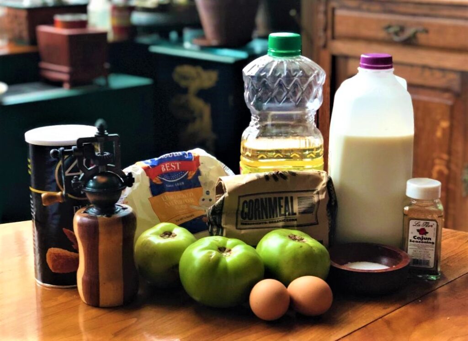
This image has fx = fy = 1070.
Could you tell me how long the pepper grinder is in the real world in m? No need to be exact.
Answer: 0.2
Tell me the actual length of the plastic milk jug. I need it in m. No need to be exact.
Answer: 0.2
What distance separates the plastic oil bottle at x=282, y=109 from the camera in m? No need to be exact.
Answer: 1.7
will need to grip the plastic milk jug, how wide is it
I need it in m. No need to be exact.
Answer: 0.1
Estimate the plastic oil bottle at x=282, y=109's real width, not how big it looks in the image. I need it in m. No need to be exact.
Answer: 0.1
